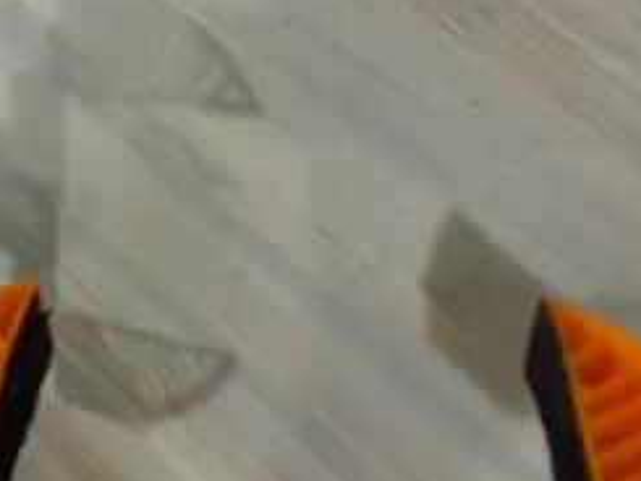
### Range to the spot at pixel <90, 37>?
0.402 metres

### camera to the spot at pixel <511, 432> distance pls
0.328 metres

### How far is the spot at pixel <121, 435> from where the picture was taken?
0.418 metres

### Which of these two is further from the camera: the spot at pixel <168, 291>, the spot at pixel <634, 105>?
the spot at pixel <168, 291>

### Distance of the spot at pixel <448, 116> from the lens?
0.328 metres

